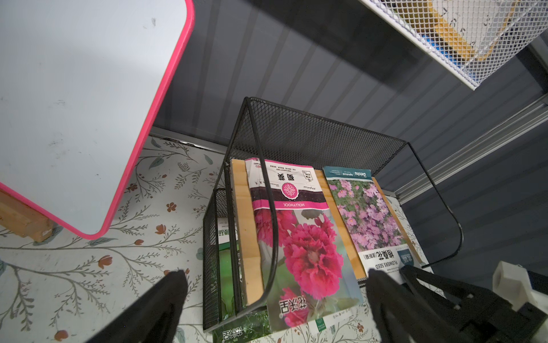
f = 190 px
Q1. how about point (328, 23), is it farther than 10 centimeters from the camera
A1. Yes.

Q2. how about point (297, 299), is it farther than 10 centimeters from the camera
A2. Yes.

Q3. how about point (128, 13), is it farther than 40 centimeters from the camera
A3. No.

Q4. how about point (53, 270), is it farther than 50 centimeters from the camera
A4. No.

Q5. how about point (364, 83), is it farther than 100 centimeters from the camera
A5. No.

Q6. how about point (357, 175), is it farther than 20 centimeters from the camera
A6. Yes.

